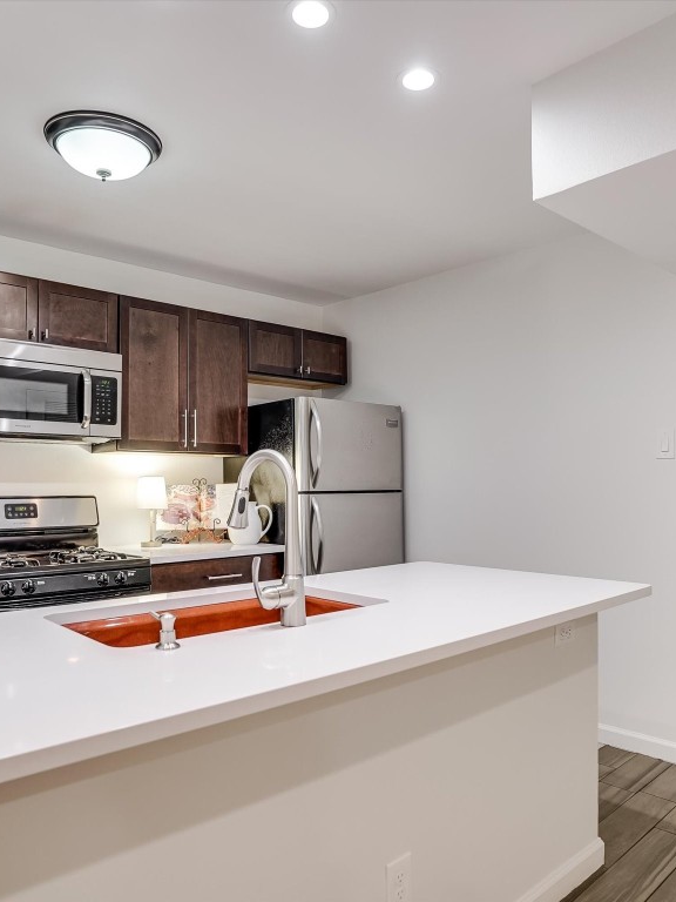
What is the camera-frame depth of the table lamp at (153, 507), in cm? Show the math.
Edge pixels: (151, 475), (151, 546)
Physical size across the line of sight ≈ 37.6 cm
Size in the image = 546 - 475 = 71 px
Focal length ≈ 710 px
Depth = focal length · physical size / size in the image = 710 · 37.6 / 71 = 376.0 cm
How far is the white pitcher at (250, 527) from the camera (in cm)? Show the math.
Edge pixels: (227, 526), (271, 526)
Physical size across the line of sight ≈ 23.8 cm
Size in the image = 271 - 227 = 44 px
Depth = focal length · physical size / size in the image = 710 · 23.8 / 44 = 384.0 cm
